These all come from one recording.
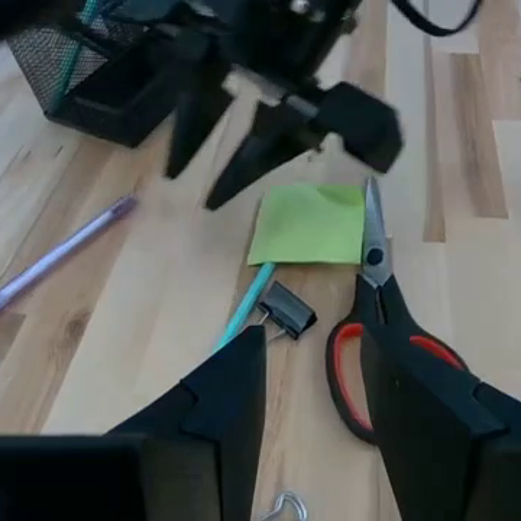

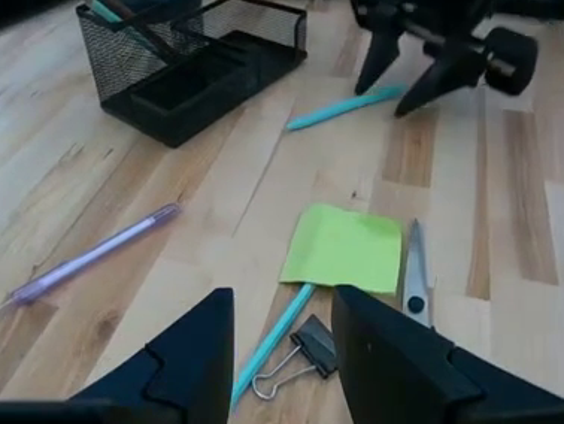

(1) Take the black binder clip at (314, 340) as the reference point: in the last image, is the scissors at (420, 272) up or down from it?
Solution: up
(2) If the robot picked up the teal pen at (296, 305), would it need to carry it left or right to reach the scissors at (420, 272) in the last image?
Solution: right
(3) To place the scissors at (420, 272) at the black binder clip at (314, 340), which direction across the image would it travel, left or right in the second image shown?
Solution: left
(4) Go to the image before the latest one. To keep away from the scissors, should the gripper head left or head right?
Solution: left
